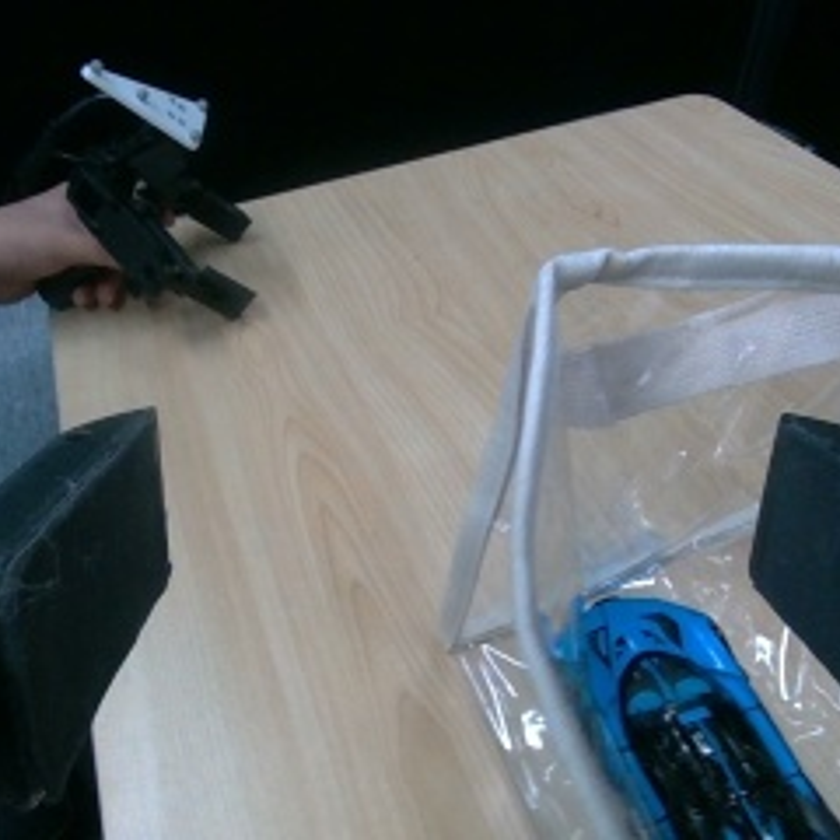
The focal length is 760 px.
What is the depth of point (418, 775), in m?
0.297
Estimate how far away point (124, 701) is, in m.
0.325
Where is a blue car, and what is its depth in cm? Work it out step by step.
Location: (677, 712)
Opposite edges: (613, 782), (753, 694)
Apparent size = √((753 − 613)² + (782 − 694)²) = 165 px
True size ≈ 6.3 cm
Distance = focal length × true size / apparent size = 760 × 6.3 / 165 = 29.0 cm
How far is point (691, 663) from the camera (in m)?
0.295
